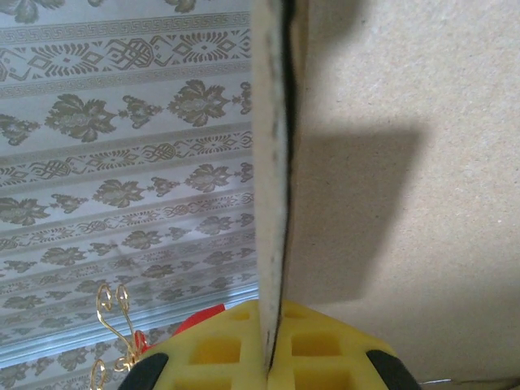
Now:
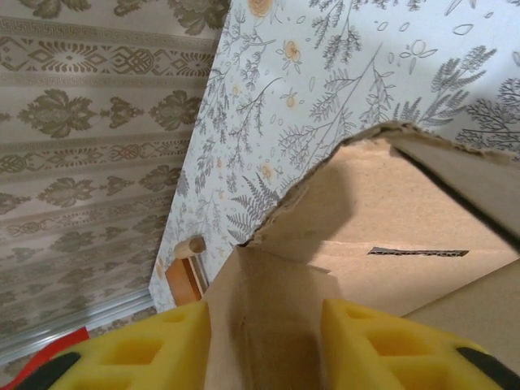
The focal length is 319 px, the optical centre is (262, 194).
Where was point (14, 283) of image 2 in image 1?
[171, 258]
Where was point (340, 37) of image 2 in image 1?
out of view
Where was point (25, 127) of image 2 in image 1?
[173, 117]
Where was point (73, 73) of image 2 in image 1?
[208, 62]
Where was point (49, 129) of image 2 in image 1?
[191, 118]
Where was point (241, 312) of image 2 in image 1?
moved
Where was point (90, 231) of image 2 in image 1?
[228, 217]
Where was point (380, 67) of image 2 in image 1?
out of view
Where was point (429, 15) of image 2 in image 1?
out of view
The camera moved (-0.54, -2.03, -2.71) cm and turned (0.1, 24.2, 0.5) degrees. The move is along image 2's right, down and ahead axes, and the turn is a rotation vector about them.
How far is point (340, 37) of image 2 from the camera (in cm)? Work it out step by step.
Same point in image 1: out of view, so can't triangulate
Depth ≈ 22.8 cm
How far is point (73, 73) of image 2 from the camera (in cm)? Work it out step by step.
Same point in image 1: (208, 62)
Lens distortion: small
Without the rotation = (208, 62) rotated by (-0.1, -24.2, -0.5) degrees = (47, 39)
Disparity in y = 39 − 73 = -34 px
Pixels from centre = 39 − 194 = -155 px
Depth = (focal length × move down − pixels from centre × move ahead) / disparity = (319 × (-2.03) − (-155) × (-2.71)) / (-34) = (-647.57 − 420.05) / (-34) = -1067.62 / (-34) = 31.4 cm
